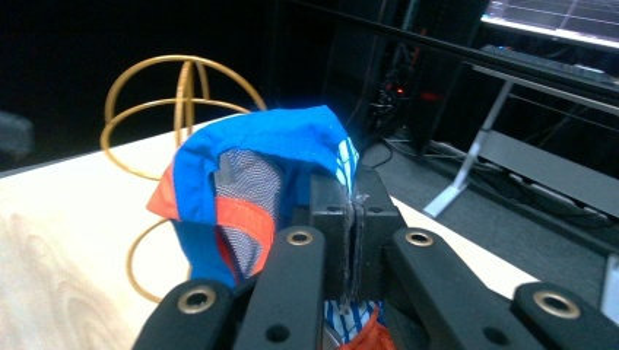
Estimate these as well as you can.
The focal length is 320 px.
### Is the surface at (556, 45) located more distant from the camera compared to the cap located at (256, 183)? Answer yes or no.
yes

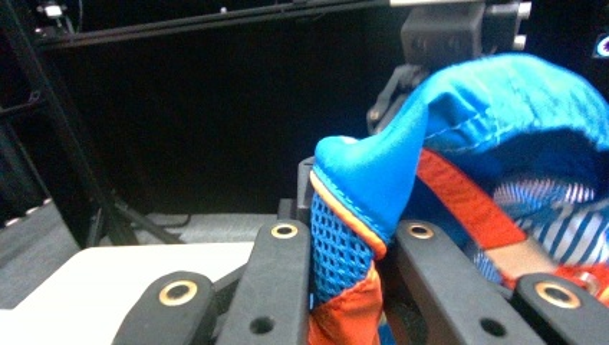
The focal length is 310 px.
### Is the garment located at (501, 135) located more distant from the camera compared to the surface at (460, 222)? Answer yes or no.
no

